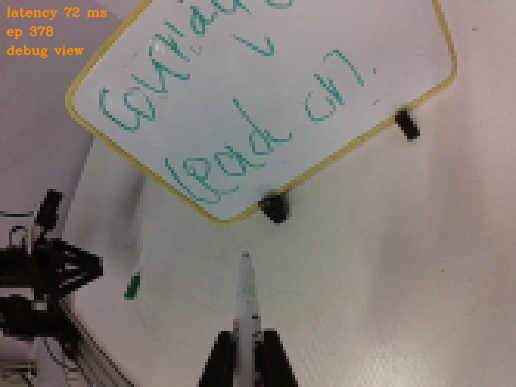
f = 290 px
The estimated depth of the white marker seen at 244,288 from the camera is 11.5 cm.
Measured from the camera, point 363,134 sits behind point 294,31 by 6.9 cm.
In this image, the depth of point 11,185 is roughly 52.5 cm.
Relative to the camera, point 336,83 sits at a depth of 21.4 cm.
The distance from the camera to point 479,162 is 20.5 cm.
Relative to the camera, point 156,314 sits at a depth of 36.0 cm.
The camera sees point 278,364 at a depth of 7.1 cm.
